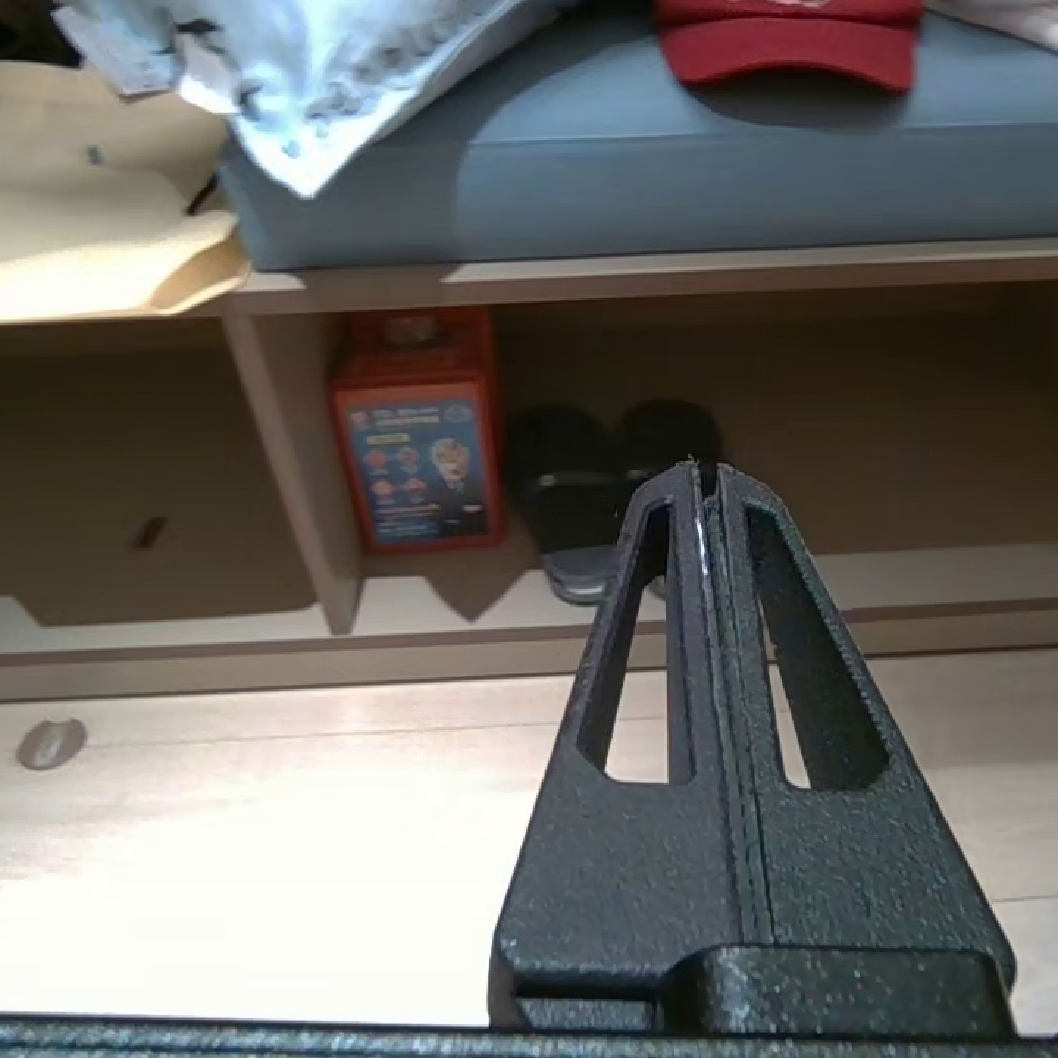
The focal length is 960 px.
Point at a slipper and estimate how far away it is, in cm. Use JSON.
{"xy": [562, 460], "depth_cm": 99.5}
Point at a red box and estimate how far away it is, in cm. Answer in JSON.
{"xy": [418, 384], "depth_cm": 83.9}
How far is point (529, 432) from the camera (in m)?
1.029
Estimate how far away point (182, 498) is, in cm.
102.0
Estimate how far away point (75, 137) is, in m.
0.833
